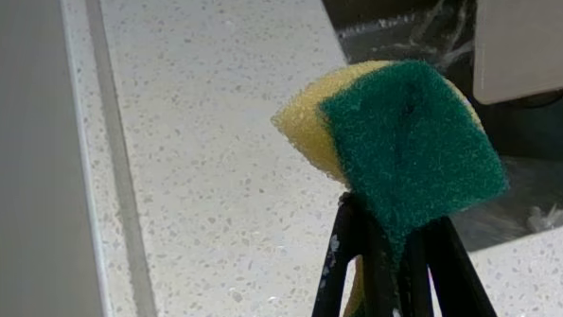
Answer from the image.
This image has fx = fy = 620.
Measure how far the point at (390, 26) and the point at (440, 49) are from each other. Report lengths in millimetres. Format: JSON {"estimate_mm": 67}
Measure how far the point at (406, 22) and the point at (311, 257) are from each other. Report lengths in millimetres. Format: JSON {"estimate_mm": 489}
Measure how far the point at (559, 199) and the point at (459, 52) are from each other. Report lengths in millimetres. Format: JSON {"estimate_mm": 215}
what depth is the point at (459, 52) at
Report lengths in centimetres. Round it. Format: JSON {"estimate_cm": 72}
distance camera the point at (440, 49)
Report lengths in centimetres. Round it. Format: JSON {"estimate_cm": 72}
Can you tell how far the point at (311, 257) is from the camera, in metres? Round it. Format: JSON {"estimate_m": 0.33}
